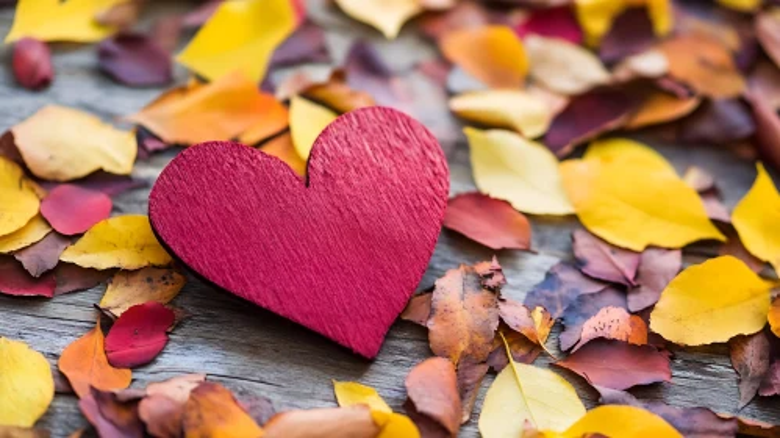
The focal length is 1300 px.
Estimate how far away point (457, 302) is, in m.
0.439
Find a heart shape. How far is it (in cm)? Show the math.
Location: (311, 222)
Opposite edges: (152, 226), (443, 219)
Span in pixels = sqrt((443 - 152)**2 + (226 - 219)**2) = 291 px
Actual span ~ 9.7 cm
Depth = focal length * actual span / span in pixels = 1300 * 9.7 / 291 = 43.3 cm
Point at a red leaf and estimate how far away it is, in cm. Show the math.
Location: (619, 365)
Opposite edges: (557, 362), (671, 369)
Span in pixels = sqrt((671 - 557)**2 + (369 - 362)**2) = 114 px
Actual span ~ 3.8 cm
Depth = focal length * actual span / span in pixels = 1300 * 3.8 / 114 = 43.3 cm
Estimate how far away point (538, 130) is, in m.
0.503
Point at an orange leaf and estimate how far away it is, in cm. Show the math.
Location: (488, 55)
Opposite edges: (443, 36), (527, 71)
Span in pixels = sqrt((527 - 443)**2 + (71 - 36)**2) = 91 px
Actual span ~ 3.7 cm
Depth = focal length * actual span / span in pixels = 1300 * 3.7 / 91 = 52.9 cm
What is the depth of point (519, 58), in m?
0.527
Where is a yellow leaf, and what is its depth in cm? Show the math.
Location: (635, 197)
Opposite edges: (561, 163), (724, 240)
Span in pixels = sqrt((724 - 561)**2 + (240 - 163)**2) = 180 px
Actual span ~ 6.6 cm
Depth = focal length * actual span / span in pixels = 1300 * 6.6 / 180 = 47.7 cm
